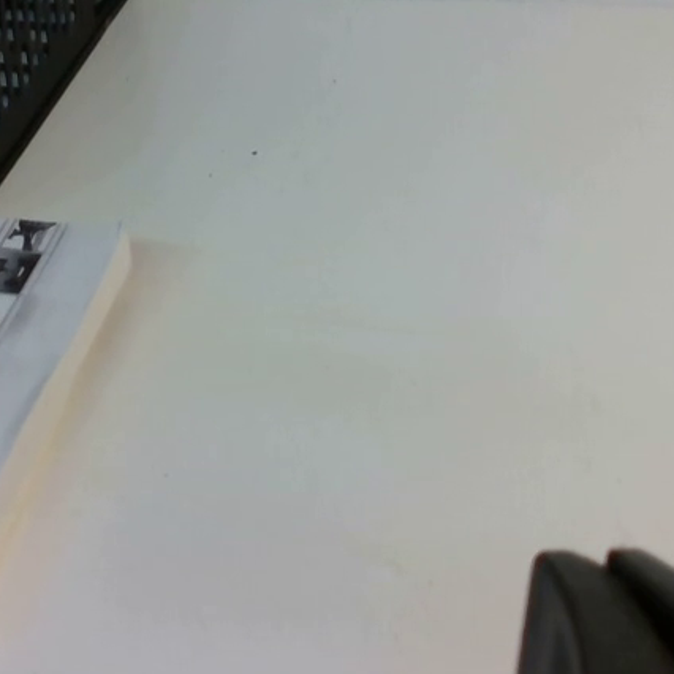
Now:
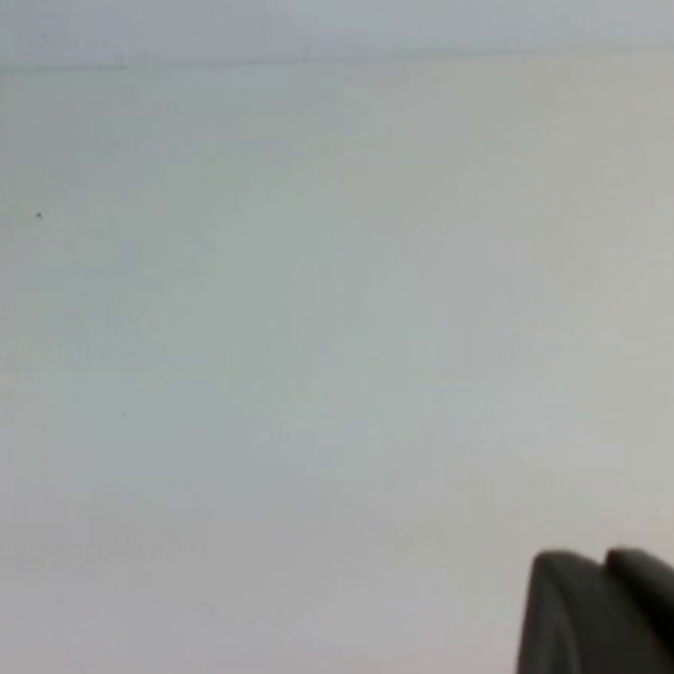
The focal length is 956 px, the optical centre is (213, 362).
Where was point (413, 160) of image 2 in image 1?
[645, 124]
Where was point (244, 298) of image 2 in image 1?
[453, 261]
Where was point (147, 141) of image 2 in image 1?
[367, 80]
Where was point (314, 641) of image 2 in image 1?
[495, 614]
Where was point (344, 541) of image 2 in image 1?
[533, 523]
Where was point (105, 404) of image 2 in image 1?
[310, 355]
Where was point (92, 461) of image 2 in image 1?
[296, 410]
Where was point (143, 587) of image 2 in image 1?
[337, 538]
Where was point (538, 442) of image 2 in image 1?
out of view
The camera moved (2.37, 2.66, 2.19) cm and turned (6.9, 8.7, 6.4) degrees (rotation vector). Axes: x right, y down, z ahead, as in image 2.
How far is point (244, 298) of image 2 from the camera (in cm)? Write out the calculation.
Same point in image 1: (453, 261)
Lens distortion: small
Without the rotation = (453, 261) rotated by (-6.9, -8.7, -6.4) degrees = (296, 360)
Shift in y = 360 − 298 = 62 px
Pixels from centre = 360 − 362 = -2 px
Depth = (focal length × move down − pixels from centre × move ahead) / shift = (956 × 2.66 − (-2) × 2.19) / 62 = (2542.96 − (-4.38)) / 62 = 2547.34 / 62 = 41.1 cm
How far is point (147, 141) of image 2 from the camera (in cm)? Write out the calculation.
Same point in image 1: (367, 80)
Lens distortion: small
Without the rotation = (367, 80) rotated by (-6.9, -8.7, -6.4) degrees = (194, 197)
Shift in y = 197 − 141 = 56 px
Pixels from centre = 197 − 362 = -165 px
Depth = (focal length × move down − pixels from centre × move ahead) / shift = (956 × 2.66 − (-165) × 2.19) / 56 = (2542.96 − (-361.35)) / 56 = 2904.31 / 56 = 51.9 cm
